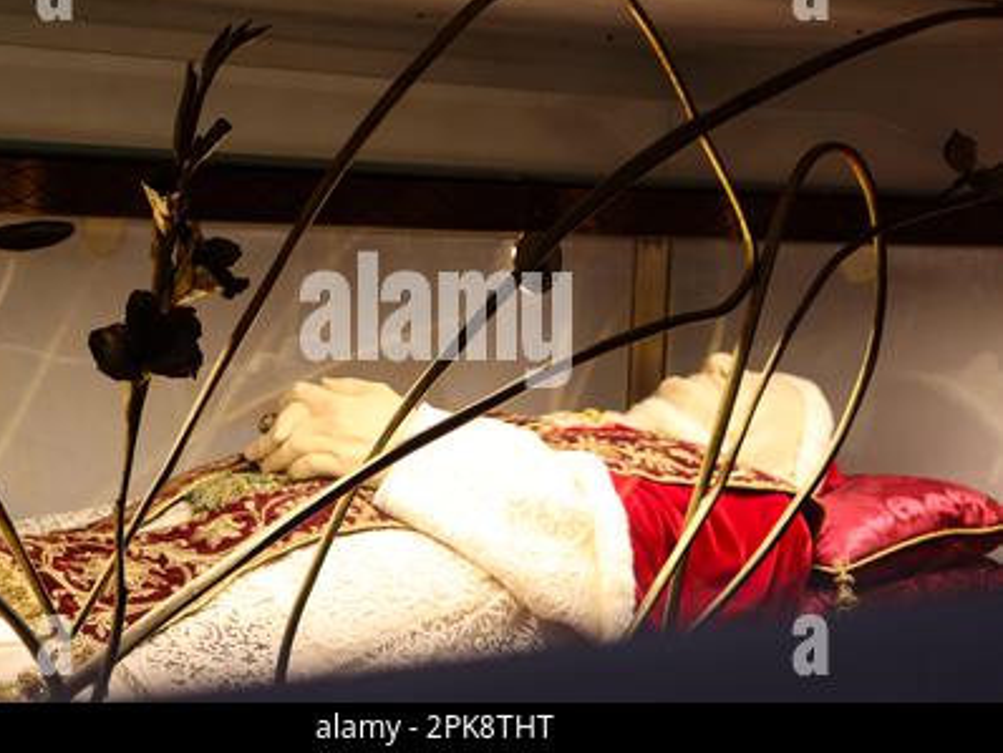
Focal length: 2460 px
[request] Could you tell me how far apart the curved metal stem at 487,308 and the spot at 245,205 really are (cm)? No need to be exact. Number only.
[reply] 86
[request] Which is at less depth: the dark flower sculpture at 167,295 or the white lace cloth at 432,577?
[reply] dark flower sculpture
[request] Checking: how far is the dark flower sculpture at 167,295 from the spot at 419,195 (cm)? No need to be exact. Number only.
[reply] 113
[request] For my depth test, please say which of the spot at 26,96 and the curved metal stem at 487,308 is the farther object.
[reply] spot at 26,96
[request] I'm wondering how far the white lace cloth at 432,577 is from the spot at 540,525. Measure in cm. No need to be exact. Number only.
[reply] 18
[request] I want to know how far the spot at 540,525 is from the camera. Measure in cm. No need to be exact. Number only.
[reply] 307
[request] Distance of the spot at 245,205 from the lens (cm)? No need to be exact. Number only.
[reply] 305
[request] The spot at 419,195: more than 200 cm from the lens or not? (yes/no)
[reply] Yes.
